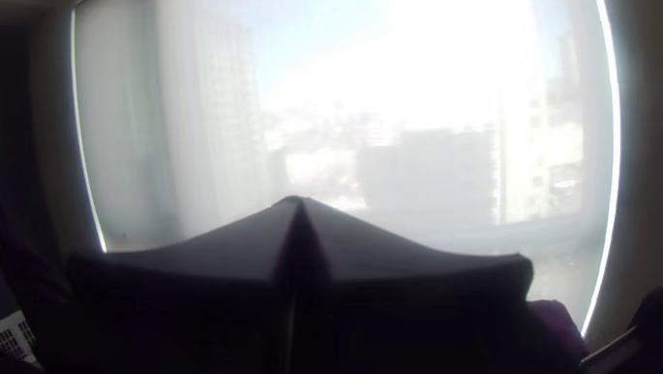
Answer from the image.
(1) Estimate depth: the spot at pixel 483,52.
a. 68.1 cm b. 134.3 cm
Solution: a
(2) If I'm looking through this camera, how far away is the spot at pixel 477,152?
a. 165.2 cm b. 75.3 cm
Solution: b
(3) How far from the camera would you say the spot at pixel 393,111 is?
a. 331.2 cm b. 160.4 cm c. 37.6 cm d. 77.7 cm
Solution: d
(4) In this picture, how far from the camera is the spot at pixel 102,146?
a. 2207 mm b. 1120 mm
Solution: b
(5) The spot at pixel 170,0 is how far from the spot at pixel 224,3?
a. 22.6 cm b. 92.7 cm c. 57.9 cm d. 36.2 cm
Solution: a
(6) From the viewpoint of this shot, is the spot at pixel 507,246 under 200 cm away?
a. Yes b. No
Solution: a
